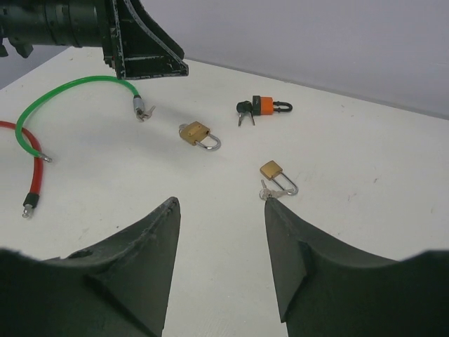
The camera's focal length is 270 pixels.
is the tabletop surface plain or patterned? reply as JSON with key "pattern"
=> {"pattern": "plain"}
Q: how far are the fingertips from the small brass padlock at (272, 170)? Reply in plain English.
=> Estimated at 32.6 cm.
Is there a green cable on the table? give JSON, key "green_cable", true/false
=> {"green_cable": true}
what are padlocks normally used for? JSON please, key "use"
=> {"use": "locking things shut, like gates, lockers or boxes"}
